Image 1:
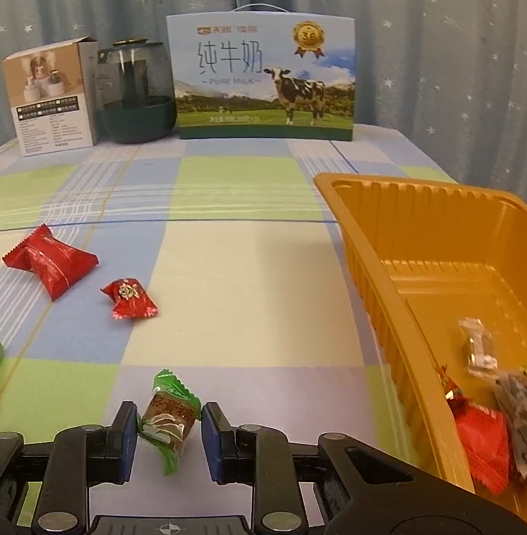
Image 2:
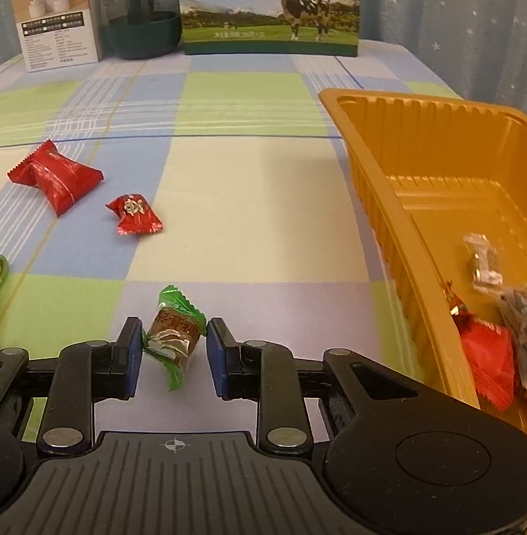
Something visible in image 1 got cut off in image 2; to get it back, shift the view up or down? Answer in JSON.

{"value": "up"}

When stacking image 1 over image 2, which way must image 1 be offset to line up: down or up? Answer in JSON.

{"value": "up"}

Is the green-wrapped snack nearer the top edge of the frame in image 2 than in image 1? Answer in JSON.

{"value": "yes"}

